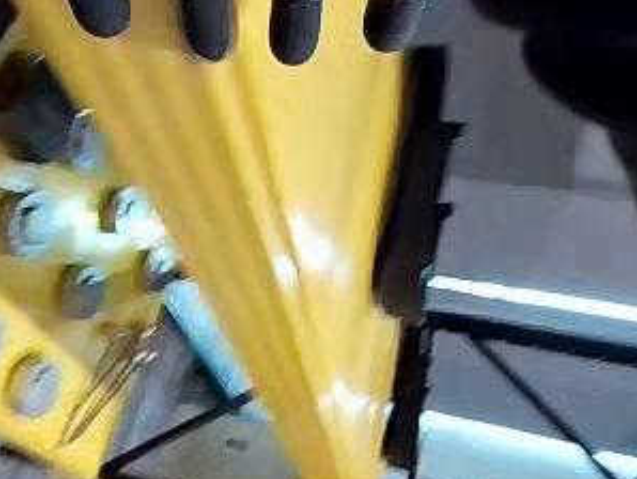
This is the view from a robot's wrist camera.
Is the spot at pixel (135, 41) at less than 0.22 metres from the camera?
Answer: Yes.
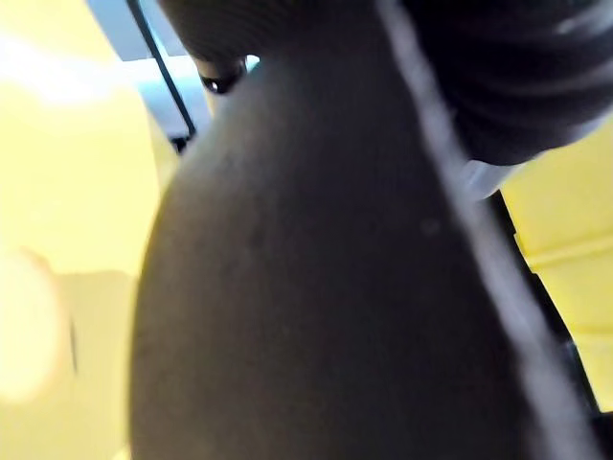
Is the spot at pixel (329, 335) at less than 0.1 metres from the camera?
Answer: Yes.
